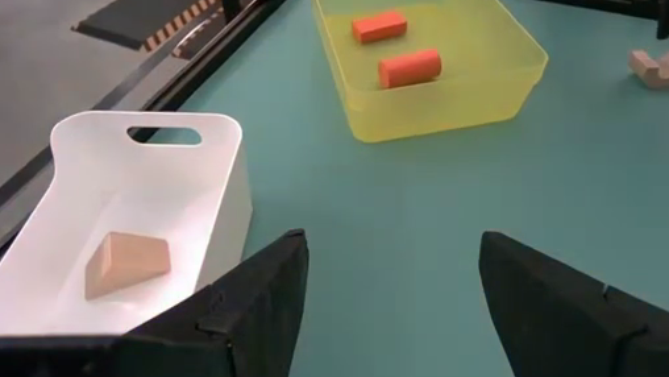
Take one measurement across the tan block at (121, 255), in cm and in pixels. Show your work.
Actual span: about 4.1 cm
Opposite edges: (113, 232), (132, 286)
Apparent span = sqrt((132 - 113)^2 + (286 - 232)^2) = 57 px
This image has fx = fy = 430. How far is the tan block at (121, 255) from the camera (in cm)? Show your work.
Depth = focal length * actual span / apparent span = 430 * 4.1 / 57 = 30.9 cm
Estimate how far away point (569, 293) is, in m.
0.07
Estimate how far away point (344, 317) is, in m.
0.29
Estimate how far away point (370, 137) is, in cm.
39.6
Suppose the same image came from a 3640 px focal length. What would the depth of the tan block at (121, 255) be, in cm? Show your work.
Depth = focal length * actual span / apparent span = 3640 * 4.1 / 57 = 261.8 cm
